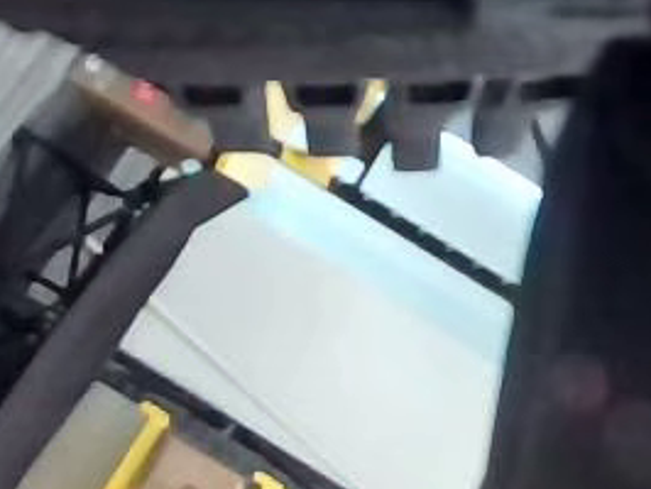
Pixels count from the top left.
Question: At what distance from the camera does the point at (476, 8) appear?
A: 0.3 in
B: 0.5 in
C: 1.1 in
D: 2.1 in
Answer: D

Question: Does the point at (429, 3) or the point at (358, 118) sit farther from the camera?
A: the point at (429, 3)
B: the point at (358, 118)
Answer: B

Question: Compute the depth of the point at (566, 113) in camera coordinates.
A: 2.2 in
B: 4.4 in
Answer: A

